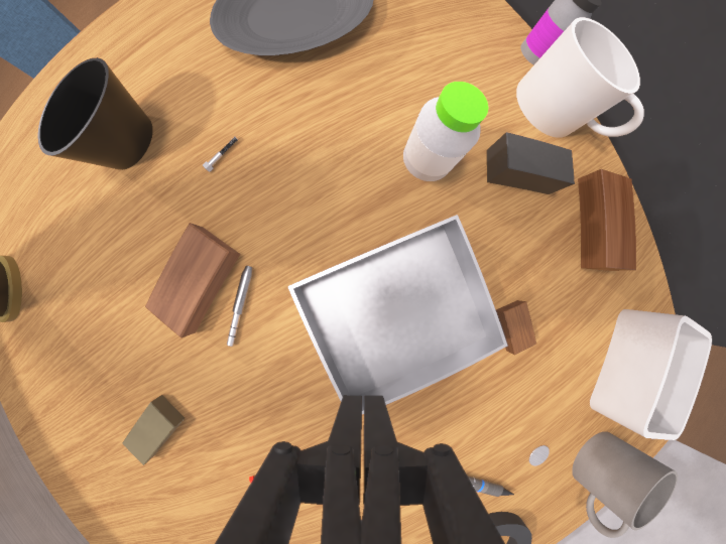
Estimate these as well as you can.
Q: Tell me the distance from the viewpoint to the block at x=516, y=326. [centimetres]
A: about 24.5 centimetres
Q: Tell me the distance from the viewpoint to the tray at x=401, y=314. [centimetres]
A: about 25.6 centimetres
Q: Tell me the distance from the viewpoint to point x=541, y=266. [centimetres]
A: about 26.5 centimetres
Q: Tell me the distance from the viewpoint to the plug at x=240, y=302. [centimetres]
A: about 24.4 centimetres
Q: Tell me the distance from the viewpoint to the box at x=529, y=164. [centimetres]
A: about 22.1 centimetres
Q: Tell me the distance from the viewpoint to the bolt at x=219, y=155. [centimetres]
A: about 24.7 centimetres
